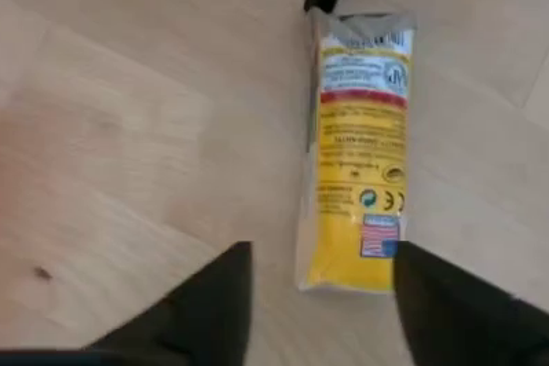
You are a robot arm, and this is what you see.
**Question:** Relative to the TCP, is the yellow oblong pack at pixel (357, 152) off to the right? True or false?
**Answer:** True.

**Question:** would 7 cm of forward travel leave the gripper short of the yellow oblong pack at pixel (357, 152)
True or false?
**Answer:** False.

